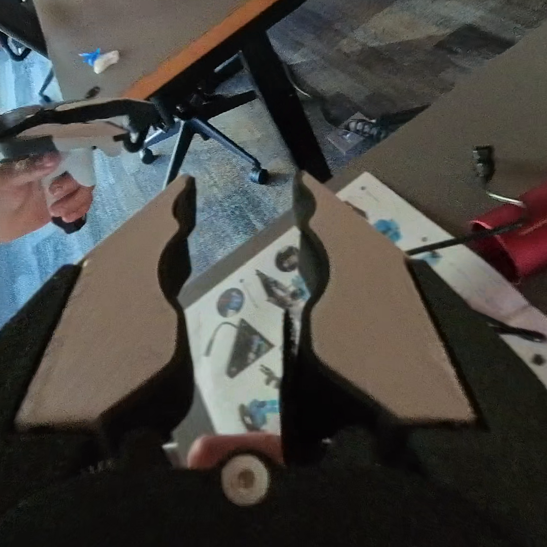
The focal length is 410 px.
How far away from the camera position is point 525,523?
0.190 feet

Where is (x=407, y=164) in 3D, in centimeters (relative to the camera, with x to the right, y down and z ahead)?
(14.6, -12.6, 45.3)

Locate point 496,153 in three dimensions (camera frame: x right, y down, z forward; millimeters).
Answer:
(226, -128, 420)

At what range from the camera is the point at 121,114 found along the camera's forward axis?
37.0 centimetres

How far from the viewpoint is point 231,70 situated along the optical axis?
6.055 ft

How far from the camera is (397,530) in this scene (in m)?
0.053

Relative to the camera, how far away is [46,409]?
6.5 centimetres

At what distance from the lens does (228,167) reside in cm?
160.6

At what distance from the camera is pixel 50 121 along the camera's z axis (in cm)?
37.3

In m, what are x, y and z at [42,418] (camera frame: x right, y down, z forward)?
(-0.036, 0.021, 0.064)

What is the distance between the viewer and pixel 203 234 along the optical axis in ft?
4.899

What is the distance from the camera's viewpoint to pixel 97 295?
0.084 m
